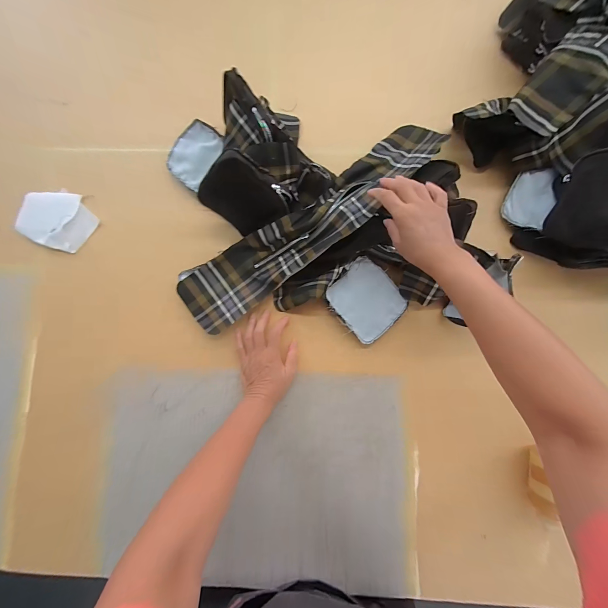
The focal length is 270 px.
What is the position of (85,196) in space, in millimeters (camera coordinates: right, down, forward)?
(-429, -210, 535)

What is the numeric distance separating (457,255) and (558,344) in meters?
0.138

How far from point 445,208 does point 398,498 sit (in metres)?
0.481

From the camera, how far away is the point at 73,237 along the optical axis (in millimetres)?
517

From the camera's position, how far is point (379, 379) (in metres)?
0.494

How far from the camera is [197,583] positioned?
0.843ft

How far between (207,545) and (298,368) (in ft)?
0.886

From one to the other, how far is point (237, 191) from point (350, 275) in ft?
0.780

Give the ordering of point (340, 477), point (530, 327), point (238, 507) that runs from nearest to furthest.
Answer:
point (530, 327)
point (238, 507)
point (340, 477)

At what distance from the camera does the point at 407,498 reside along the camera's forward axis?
472mm

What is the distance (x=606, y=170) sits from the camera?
1.310 feet

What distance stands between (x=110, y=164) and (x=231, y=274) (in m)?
0.349

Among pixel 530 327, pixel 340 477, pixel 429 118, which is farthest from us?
pixel 429 118

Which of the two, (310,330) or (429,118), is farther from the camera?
(429,118)

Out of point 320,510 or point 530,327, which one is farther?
point 320,510

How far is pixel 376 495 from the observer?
48.2 centimetres

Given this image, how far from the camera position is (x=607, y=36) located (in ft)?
1.310

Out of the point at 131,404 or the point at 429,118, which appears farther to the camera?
the point at 429,118

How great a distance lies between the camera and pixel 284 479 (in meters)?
0.477

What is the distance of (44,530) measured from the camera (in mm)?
504

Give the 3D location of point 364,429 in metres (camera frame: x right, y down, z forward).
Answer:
(0.109, 0.227, 0.495)

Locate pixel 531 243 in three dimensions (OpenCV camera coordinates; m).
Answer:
(0.414, -0.109, 0.499)

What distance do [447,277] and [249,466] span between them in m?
0.426
